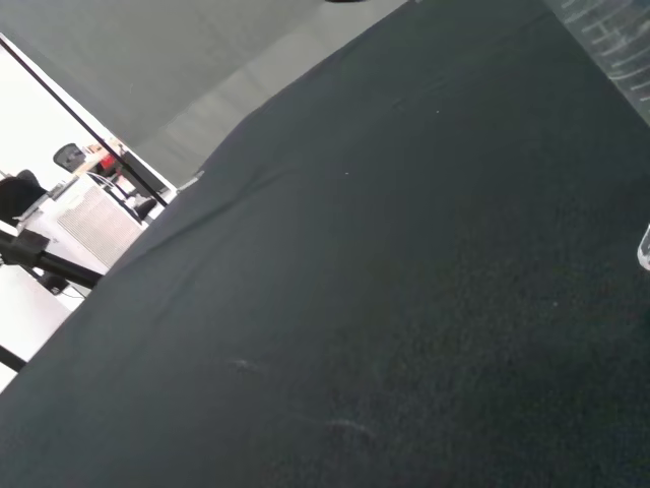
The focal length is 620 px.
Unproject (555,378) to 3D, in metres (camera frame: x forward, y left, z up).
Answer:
(0.149, -0.054, -0.032)

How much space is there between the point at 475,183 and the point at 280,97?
573 millimetres

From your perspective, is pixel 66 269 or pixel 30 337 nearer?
pixel 66 269

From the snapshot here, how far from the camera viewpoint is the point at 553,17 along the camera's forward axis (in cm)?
34.2

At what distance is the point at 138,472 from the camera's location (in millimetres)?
260

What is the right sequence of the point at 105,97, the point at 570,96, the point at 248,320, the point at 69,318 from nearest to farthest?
the point at 570,96 < the point at 248,320 < the point at 69,318 < the point at 105,97

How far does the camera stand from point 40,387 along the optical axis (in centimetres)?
48.2

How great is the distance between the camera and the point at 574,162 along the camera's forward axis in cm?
21.6

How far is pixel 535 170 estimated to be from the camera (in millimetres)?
229

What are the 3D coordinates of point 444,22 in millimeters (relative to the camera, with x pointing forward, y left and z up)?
(505, -94, 180)

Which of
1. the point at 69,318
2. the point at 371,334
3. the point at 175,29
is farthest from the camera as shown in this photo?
the point at 175,29

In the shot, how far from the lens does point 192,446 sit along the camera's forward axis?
0.803 ft

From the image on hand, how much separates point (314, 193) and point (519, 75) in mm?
140

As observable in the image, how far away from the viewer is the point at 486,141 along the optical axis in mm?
276

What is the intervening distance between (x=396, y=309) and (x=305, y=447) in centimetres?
5.7

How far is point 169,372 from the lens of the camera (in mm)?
322

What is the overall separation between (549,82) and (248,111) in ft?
5.94

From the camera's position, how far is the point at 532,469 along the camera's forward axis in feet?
0.44

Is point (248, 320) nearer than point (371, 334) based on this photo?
No

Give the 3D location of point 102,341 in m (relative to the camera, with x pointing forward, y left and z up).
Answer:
(0.464, 0.168, -0.072)

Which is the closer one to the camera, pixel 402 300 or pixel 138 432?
pixel 402 300

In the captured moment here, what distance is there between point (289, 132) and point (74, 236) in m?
2.10

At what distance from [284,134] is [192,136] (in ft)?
5.47
